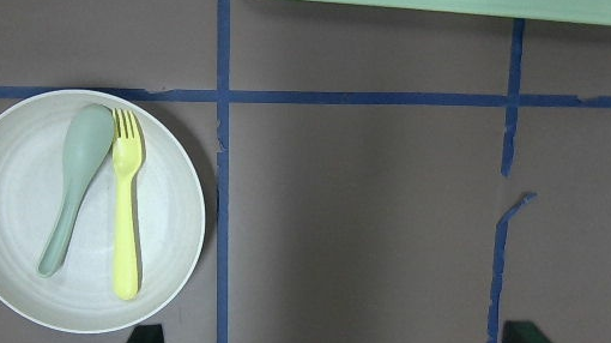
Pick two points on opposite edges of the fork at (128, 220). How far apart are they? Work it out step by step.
Real size ≈ 15.8 cm
Edge pixels: (128, 110), (128, 299)
Apparent size = 299 − 110 = 189 px
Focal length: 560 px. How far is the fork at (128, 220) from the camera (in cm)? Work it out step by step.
Distance = focal length × real size / apparent size = 560 × 15.8 / 189 = 46.8 cm
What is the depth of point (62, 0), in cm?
44.7
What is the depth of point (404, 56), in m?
0.46
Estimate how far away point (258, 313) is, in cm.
49.2
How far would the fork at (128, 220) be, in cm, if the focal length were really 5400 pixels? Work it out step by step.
Distance = focal length × real size / apparent size = 5400 × 15.8 / 189 = 451.4 cm
